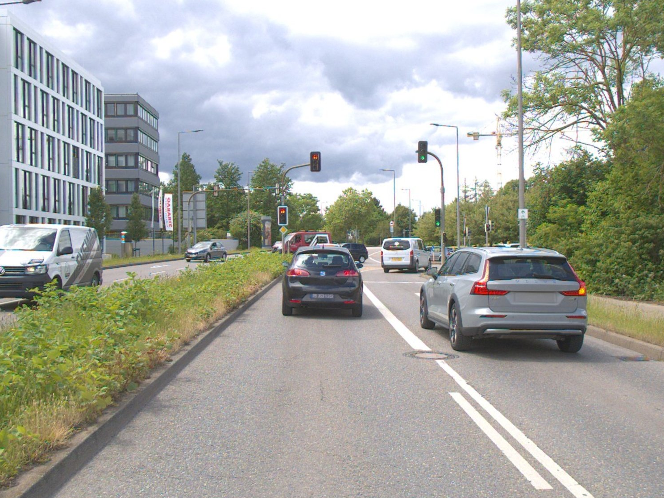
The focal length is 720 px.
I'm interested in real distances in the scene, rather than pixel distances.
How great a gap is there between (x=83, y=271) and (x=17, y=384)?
14.0m

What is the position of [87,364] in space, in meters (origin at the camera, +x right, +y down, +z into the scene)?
(-2.17, 0.98, 6.39)

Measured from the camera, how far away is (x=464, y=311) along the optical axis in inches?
408

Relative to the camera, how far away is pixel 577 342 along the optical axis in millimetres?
10321

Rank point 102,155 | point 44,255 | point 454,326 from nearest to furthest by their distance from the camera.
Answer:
point 454,326
point 44,255
point 102,155

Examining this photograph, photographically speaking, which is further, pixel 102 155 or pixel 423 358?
pixel 102 155

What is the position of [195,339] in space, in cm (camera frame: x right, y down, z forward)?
(-194, 124, 1028)

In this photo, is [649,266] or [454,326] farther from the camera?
[649,266]

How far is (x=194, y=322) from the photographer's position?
11.0m

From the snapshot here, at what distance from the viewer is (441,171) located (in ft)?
113

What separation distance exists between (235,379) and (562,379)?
12.4ft

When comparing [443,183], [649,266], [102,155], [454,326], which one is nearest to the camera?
[454,326]

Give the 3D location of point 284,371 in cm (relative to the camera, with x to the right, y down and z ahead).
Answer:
(-58, 142, 875)

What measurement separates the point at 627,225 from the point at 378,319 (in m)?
16.0

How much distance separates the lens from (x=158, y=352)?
8052mm

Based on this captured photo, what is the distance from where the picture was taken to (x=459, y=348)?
34.6 ft

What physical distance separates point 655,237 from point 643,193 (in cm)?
207

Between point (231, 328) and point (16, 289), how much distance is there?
6807 mm

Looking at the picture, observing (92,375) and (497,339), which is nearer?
(92,375)

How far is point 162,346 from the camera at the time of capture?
8.24 m

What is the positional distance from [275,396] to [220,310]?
617 cm

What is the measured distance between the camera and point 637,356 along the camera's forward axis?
33.8 ft

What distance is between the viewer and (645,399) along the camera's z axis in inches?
287
